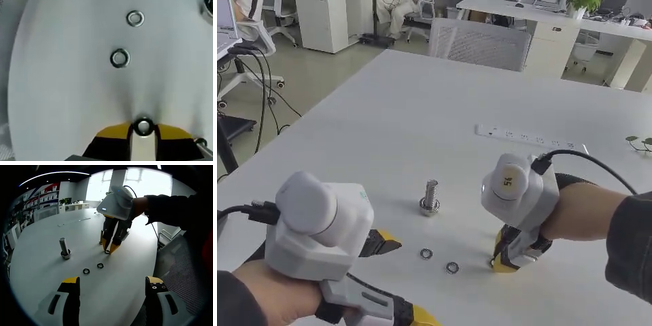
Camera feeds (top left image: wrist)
(1) Give the depth of the small washer seen at [143, 126] relative to the camera. Measure in meters. Answer in JSON.
Solution: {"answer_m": 0.120}
(2) Give the depth of the point at [57, 70] relative to the camera. Measure in meters. Answer in JSON.
Solution: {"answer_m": 0.146}
(3) Give the depth of the point at [89, 80] relative to the camera. Measure in meters. Answer in JSON.
Solution: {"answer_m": 0.137}
(4) Give the depth of the point at [129, 82] relative to the camera. Measure in meters. Answer in JSON.
Solution: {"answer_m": 0.129}
(5) Give the depth of the point at [153, 11] relative to the camera. Measure in meters. Answer in JSON.
Solution: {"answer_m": 0.130}
(6) Give the depth of the point at [145, 13] relative to the camera. Measure in meters. Answer in JSON.
Solution: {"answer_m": 0.132}
